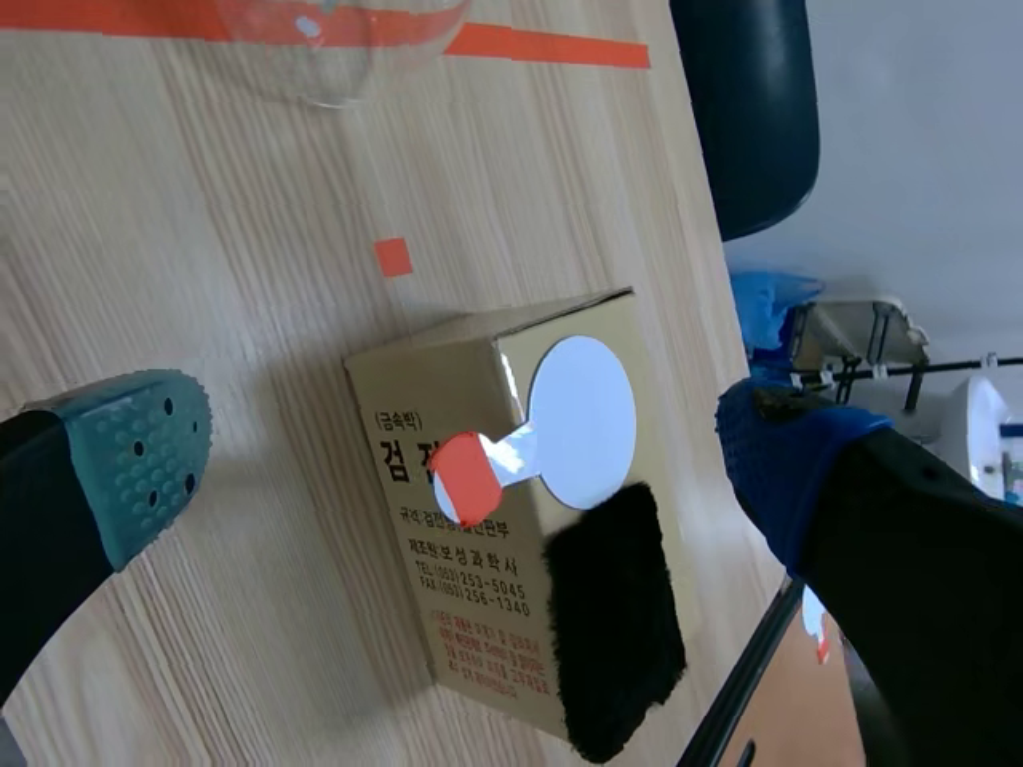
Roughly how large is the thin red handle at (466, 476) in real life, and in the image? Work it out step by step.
Real size ~ 3.0 cm
Edges: (456, 435), (478, 521)
Apparent size = sqrt((478 - 456)**2 + (521 - 435)**2) = 89 px
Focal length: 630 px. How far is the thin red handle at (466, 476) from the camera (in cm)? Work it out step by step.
Distance from the camera = focal length * real size / apparent size = 630 * 3.0 / 89 = 21.2 cm
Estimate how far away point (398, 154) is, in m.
0.326
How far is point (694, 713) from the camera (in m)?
0.504
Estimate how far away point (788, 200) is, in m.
0.608
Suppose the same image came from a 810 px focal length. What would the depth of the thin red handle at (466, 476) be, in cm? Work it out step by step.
Distance from the camera = focal length * real size / apparent size = 810 * 3.0 / 89 = 27.3 cm
